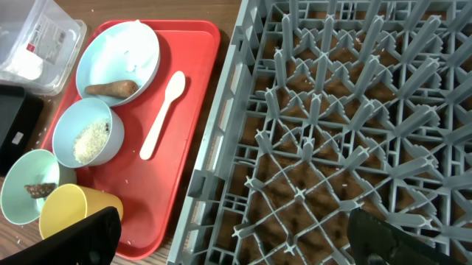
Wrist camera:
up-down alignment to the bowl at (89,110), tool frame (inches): 3 down
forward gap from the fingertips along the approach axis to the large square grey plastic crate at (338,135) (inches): 8
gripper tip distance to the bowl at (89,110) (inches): 16
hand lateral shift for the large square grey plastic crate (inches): 5 right
